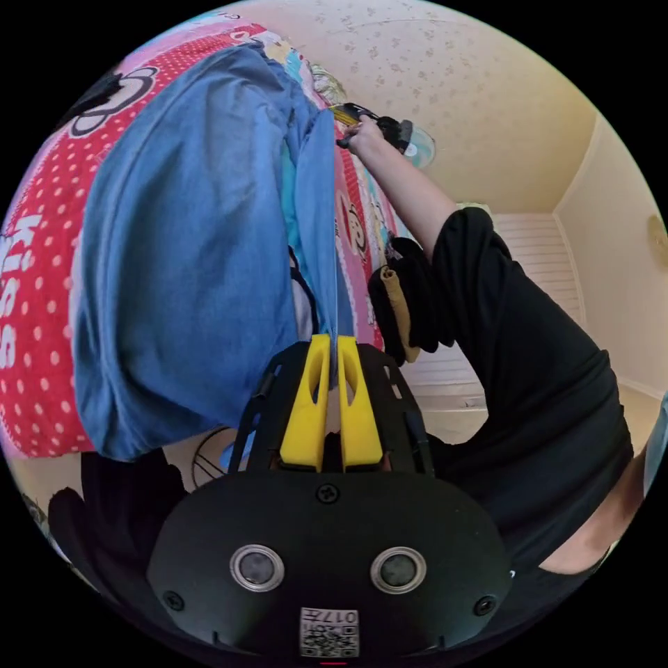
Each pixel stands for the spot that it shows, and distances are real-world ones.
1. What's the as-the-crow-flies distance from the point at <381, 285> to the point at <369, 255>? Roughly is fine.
147 mm
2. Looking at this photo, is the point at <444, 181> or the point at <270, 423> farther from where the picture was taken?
The point at <444, 181>
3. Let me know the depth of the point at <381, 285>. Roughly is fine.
616 mm
